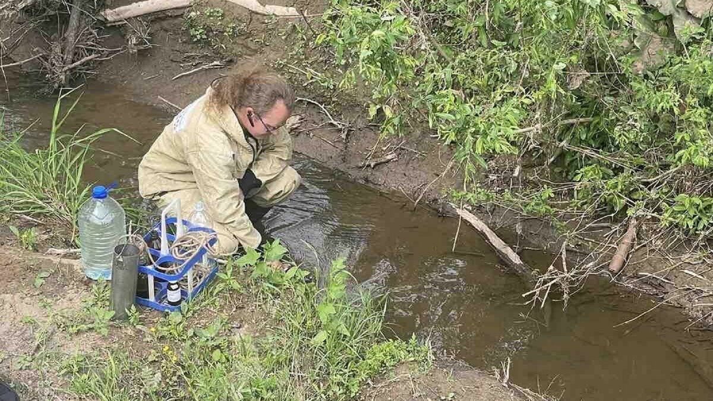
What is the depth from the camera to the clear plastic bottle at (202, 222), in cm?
400.0
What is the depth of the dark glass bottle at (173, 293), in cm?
353.9
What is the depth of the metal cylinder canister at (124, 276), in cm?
333.4
